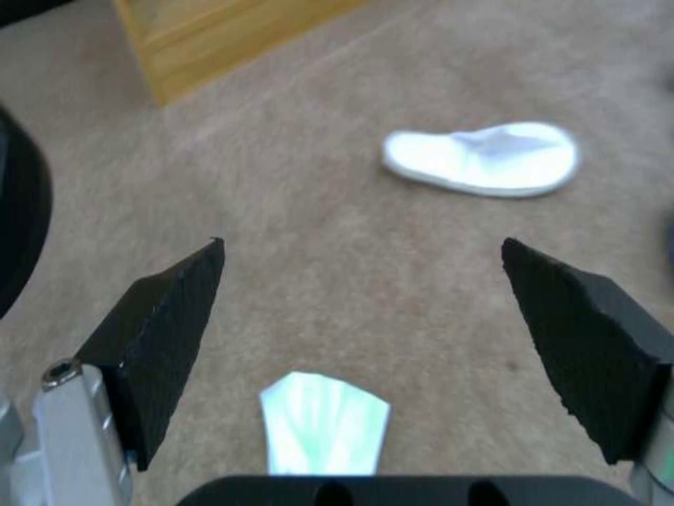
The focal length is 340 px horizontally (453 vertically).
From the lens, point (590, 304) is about 8.4 cm away.
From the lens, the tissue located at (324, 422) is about 33.1 cm away.
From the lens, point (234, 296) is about 42.6 cm away.
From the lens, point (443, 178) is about 46.6 cm away.
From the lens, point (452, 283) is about 40.8 cm away.
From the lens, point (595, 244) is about 41.6 cm away.
